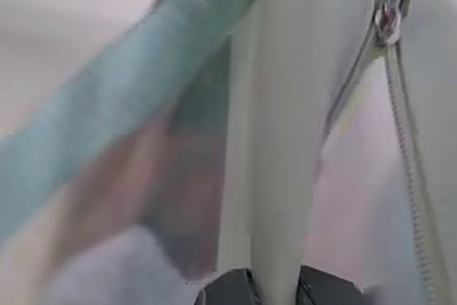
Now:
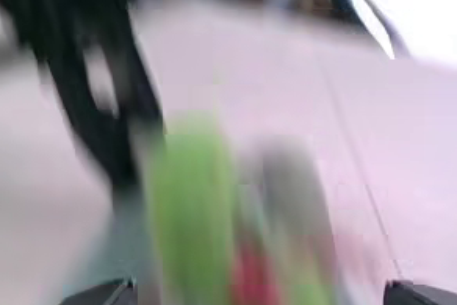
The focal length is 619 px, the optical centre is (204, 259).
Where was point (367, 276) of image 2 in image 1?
hidden
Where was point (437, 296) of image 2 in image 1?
on the gripper
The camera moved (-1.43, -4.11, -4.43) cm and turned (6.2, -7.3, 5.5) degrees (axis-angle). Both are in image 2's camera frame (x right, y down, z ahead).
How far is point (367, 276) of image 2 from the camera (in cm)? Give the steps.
Same point in image 1: hidden, so can't triangulate
Depth ≈ 44.2 cm
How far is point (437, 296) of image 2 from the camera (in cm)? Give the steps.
Same point in image 1: it moves with the camera, so can't triangulate
Depth ≈ 9.2 cm
